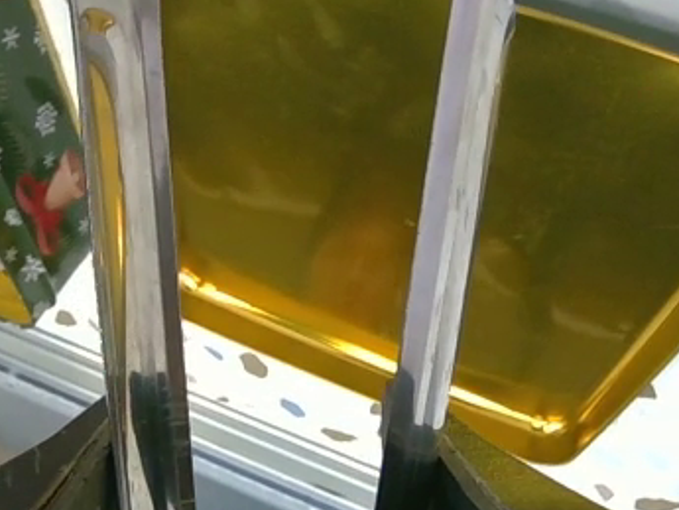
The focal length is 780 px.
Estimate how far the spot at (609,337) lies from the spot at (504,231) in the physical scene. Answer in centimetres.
A string stretched from the spot at (504,231) to the spot at (609,337) would measure 5.2cm.

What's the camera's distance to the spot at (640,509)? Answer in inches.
The spot at (640,509) is at a depth of 12.6in.

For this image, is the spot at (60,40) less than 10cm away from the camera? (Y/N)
N.

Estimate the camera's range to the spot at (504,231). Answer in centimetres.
The distance from the camera to the spot at (504,231) is 23.7cm.

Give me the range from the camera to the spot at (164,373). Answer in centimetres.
From where the picture was taken, the spot at (164,373) is about 10.7cm away.

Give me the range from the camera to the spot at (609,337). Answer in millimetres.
The spot at (609,337) lies at roughly 252mm from the camera.

